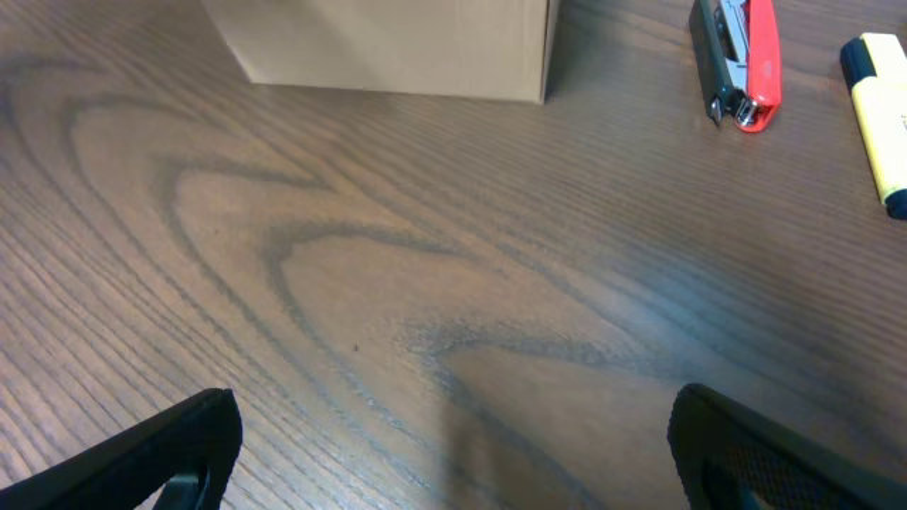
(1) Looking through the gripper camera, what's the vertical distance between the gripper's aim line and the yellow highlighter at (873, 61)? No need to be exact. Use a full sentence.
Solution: In the wrist camera image, the vertical offset of the yellow highlighter at (873, 61) from the gripper's pointing line is 63 millimeters up.
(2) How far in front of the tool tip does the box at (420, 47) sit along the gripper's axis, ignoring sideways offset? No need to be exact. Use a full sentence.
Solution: The approach-axis offset between the TCP and the box at (420, 47) is 197 millimeters.
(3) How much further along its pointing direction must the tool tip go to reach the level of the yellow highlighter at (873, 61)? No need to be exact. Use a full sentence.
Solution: Moving straight along its axis, the tool tip reaches the level of the yellow highlighter at (873, 61) after 190 millimeters.
